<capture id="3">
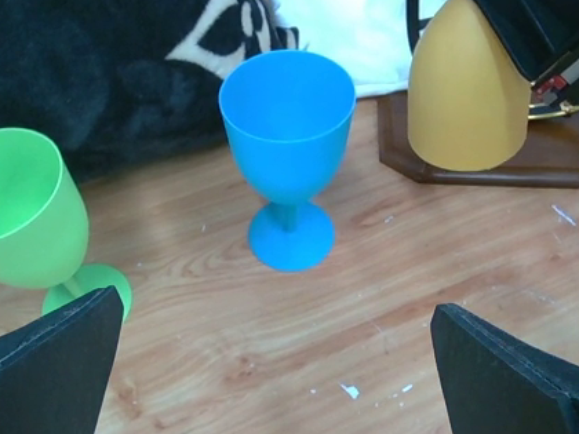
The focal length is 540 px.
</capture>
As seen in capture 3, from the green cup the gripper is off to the right.
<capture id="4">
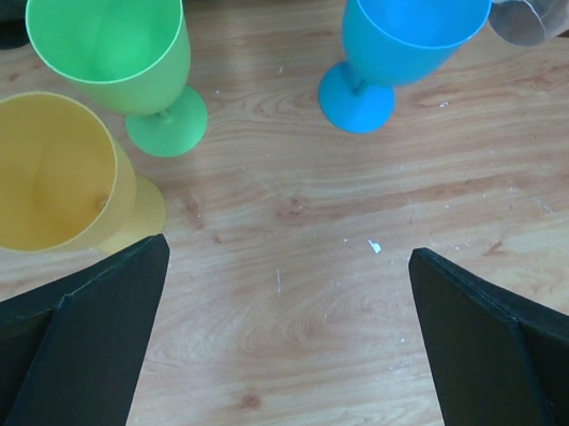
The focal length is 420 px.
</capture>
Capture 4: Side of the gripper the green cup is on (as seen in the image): left
